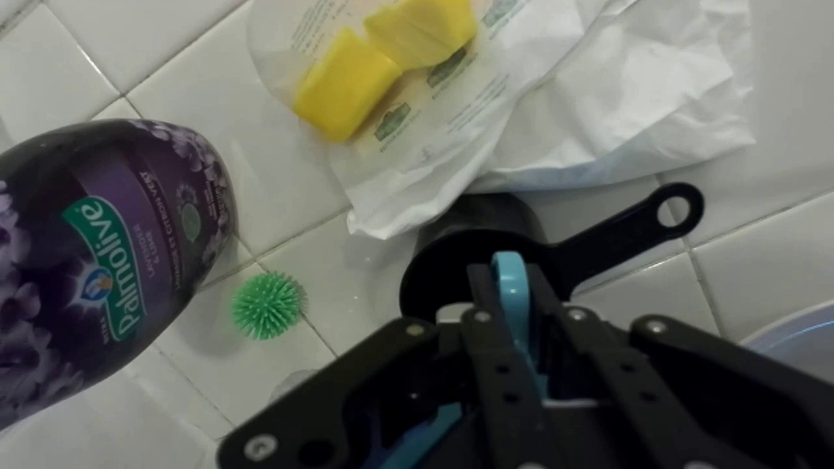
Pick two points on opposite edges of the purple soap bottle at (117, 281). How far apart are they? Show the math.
Real size ≈ 10.9 cm
Edge pixels: (117, 119), (117, 370)
Apparent size = 370 − 119 = 251 px
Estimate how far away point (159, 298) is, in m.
0.217
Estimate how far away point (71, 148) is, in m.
0.181
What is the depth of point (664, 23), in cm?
21.2
